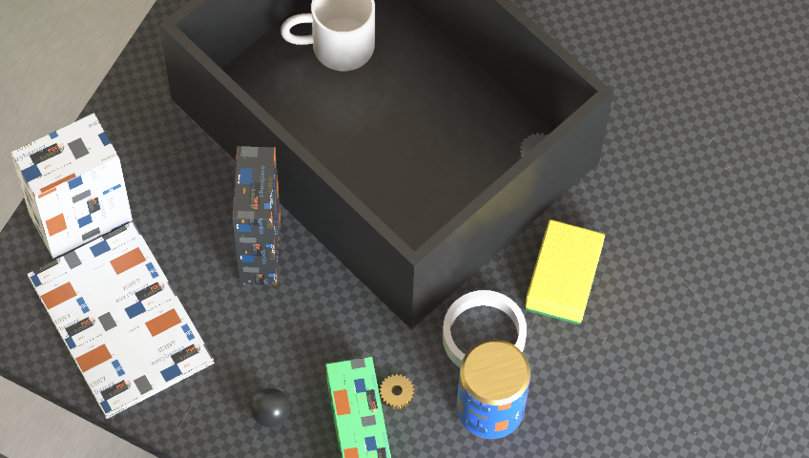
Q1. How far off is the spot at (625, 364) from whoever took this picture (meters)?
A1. Around 2.56 m.

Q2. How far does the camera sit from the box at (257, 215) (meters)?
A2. Around 2.44 m.

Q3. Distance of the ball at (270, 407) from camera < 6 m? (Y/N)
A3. Y.

